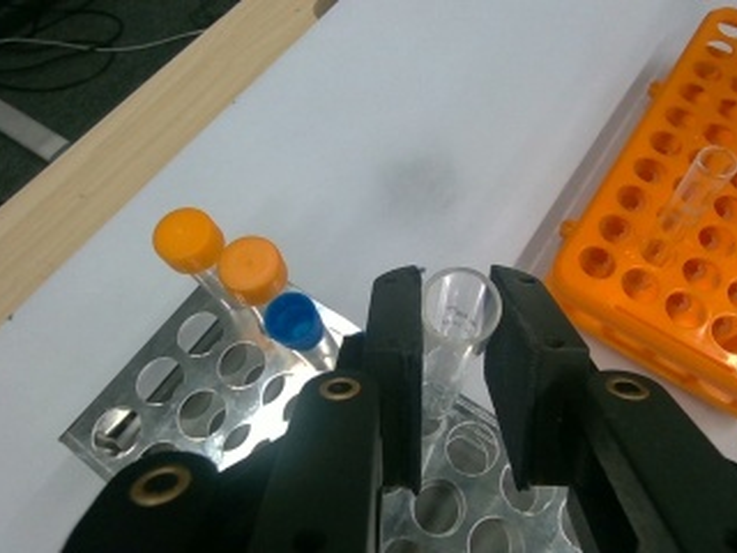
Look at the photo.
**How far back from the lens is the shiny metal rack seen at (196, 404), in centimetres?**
20.1 centimetres, roughly.

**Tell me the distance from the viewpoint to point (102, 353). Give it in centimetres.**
Close to 29.5 centimetres.

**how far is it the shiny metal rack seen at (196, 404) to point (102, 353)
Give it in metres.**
It comes to 0.127 metres.

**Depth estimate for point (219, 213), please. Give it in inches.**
13.0 inches, roughly.

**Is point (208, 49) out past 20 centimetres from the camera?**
Yes

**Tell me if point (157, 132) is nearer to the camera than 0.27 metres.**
No

